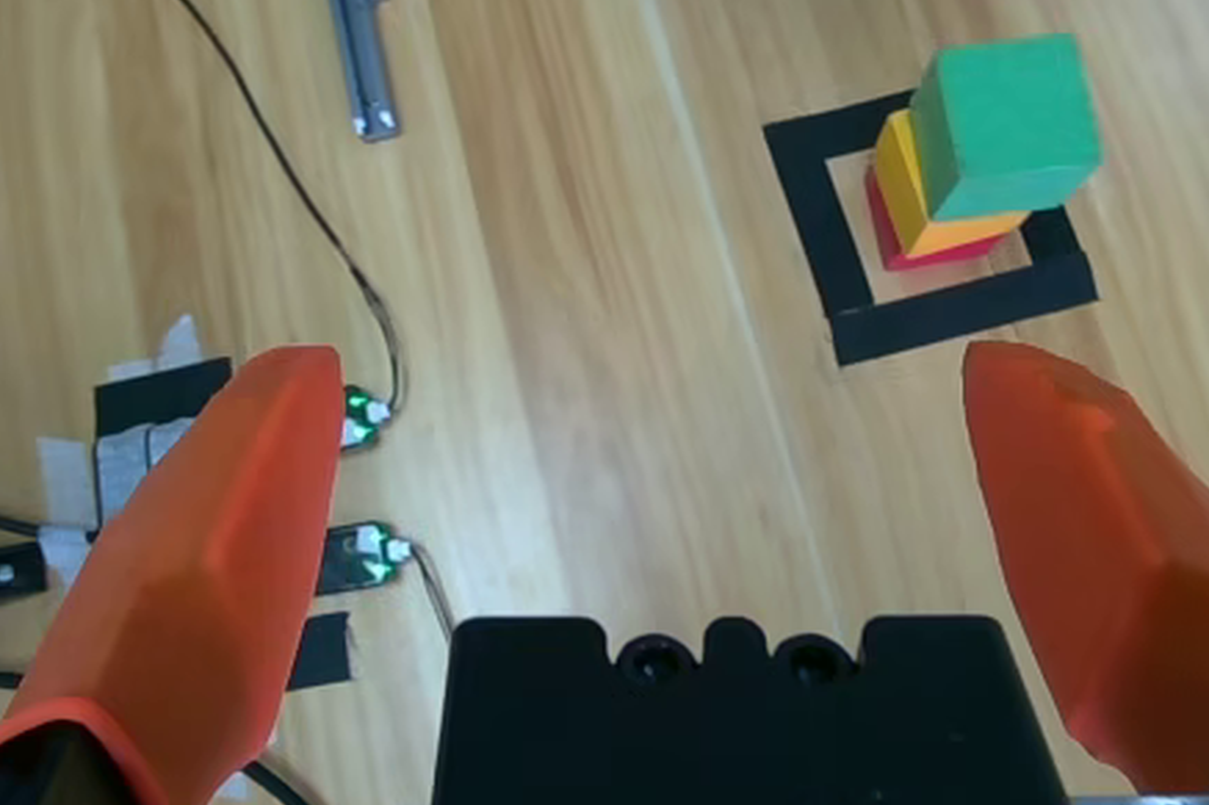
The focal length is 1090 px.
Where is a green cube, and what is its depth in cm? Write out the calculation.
Position in the image: (1002, 112)
Endpoints: (916, 138), (1095, 116)
Apparent span = sqrt((1095 - 916)**2 + (138 - 116)**2) = 180 px
Physical span ~ 5.0 cm
Depth = focal length * physical span / apparent span = 1090 * 5.0 / 180 = 30.3 cm
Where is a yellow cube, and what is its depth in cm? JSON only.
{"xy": [928, 236], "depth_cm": 35.9}
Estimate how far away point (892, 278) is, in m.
0.42
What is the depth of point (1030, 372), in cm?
13.0
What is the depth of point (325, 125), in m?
0.45
